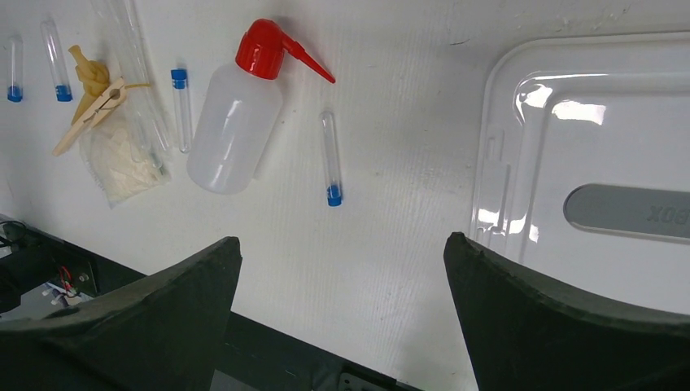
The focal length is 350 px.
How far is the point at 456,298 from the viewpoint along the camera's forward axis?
5.35 inches

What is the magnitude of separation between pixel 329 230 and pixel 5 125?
1.605 feet

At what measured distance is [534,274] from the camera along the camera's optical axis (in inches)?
3.82

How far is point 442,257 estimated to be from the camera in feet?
1.036

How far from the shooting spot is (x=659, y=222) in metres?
0.234

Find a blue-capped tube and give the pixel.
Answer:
[332, 159]

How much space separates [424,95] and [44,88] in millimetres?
457

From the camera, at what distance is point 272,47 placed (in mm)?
261

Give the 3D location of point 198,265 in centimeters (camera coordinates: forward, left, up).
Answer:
(10.8, 4.5, -2.0)

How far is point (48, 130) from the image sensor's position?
45.1cm

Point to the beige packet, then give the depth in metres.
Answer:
(122, 159), 0.387 metres

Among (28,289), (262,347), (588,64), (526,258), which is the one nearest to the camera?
(588,64)

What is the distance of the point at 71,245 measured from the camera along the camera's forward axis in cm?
54.0

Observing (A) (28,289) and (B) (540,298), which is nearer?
(B) (540,298)

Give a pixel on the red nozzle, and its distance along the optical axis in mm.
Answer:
(262, 50), 260 mm

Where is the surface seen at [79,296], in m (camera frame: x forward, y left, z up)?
(0.578, 0.442, -0.163)

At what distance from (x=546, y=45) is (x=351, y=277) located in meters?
0.258

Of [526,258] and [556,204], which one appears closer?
[556,204]

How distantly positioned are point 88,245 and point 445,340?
51.8 cm

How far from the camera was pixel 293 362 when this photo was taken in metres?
0.448
